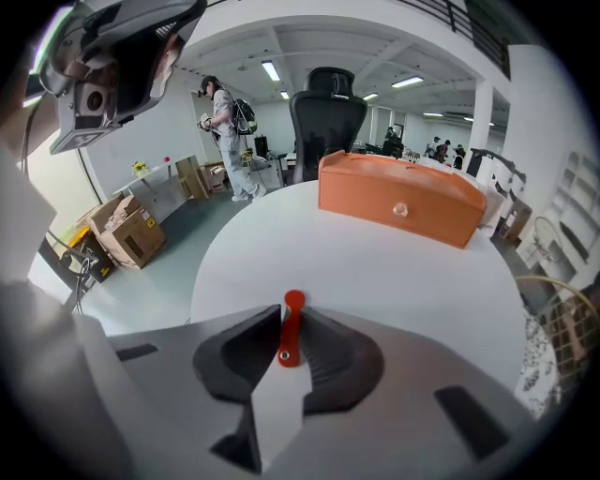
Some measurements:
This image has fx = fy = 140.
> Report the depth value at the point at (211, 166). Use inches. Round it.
115 in
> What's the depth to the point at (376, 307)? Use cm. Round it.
11 cm
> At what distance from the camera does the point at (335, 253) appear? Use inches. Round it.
6 in
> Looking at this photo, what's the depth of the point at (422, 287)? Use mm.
113 mm
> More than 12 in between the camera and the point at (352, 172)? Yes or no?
No
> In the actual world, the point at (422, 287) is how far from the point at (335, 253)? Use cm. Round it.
10 cm
